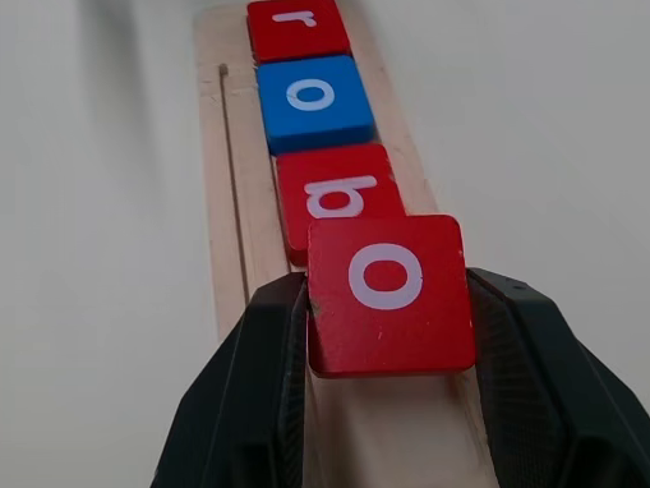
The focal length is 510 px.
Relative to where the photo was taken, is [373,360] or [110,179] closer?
[373,360]

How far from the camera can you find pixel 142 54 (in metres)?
0.174

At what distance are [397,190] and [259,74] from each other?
0.058m

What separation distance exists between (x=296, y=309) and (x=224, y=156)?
77 mm

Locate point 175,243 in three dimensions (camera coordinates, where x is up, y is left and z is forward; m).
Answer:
(0.000, 0.041, 0.139)

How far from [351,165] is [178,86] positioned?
0.231ft

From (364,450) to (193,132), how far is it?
0.106 metres

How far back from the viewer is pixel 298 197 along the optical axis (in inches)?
5.20

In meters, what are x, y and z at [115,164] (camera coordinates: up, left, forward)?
(0.024, 0.063, 0.152)

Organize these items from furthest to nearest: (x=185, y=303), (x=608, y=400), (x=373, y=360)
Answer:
1. (x=185, y=303)
2. (x=373, y=360)
3. (x=608, y=400)

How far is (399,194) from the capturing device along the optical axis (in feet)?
0.437

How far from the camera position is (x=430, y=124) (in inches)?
6.31

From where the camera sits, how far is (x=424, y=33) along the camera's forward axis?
0.180m

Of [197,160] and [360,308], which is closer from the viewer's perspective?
[360,308]

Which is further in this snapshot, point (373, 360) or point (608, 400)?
point (373, 360)

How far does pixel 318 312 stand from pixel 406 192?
0.192ft

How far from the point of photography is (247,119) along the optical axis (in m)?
0.152

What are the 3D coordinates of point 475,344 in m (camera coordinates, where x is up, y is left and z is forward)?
(-0.019, -0.028, 0.093)

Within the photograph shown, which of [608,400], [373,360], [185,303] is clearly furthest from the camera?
[185,303]

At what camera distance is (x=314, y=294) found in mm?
97

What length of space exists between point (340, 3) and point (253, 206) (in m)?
0.097

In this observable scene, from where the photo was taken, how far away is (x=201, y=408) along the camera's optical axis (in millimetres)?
65

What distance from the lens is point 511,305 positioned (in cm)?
7.6
